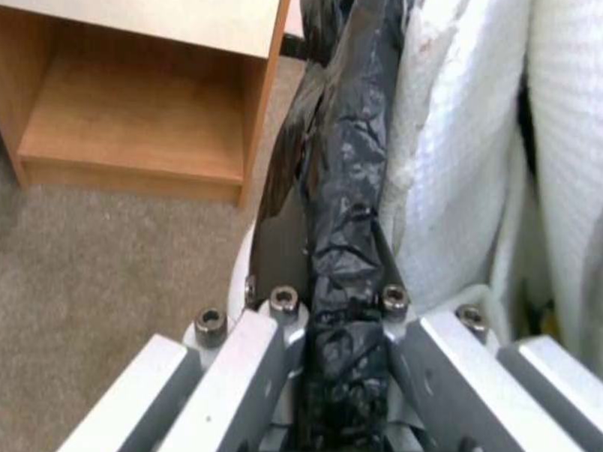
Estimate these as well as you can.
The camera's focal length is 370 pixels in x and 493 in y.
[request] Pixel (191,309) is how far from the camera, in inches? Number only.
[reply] 24.0
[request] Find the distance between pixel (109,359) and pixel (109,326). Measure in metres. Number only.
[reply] 0.040
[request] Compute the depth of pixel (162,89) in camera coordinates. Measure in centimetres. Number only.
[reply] 69.1
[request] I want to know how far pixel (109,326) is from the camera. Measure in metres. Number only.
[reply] 0.555
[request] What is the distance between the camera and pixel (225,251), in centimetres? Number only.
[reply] 67.4
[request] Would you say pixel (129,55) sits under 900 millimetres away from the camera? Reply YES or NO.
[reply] YES
